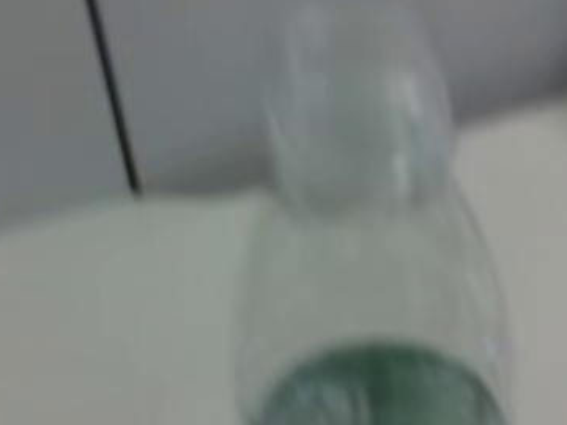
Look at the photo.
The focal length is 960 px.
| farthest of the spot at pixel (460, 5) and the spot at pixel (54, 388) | the spot at pixel (460, 5) |
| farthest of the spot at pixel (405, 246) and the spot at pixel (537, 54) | the spot at pixel (537, 54) |
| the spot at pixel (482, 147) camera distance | 45.1cm |
